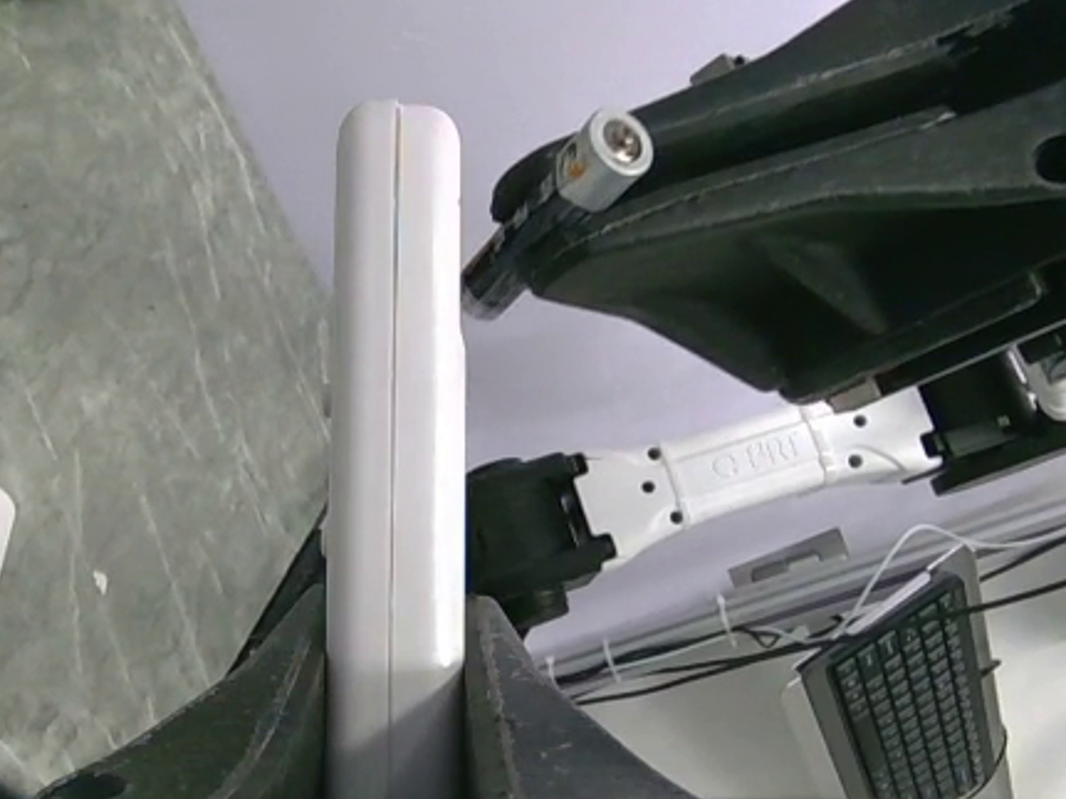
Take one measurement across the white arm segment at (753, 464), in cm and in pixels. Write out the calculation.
True span ≈ 18.7 cm
Edges: (587, 514), (926, 413)
Span in pixels = √((926 - 587)² + (514 - 413)²) = 354 px
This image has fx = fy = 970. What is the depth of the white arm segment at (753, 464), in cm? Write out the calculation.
Distance = focal length · true span / span in pixels = 970 · 18.7 / 354 = 51.2 cm
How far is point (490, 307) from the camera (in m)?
0.156
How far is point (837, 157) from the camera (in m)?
0.141
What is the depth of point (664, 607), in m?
0.895
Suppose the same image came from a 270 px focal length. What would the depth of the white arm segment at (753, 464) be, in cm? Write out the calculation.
Distance = focal length · true span / span in pixels = 270 · 18.7 / 354 = 14.3 cm
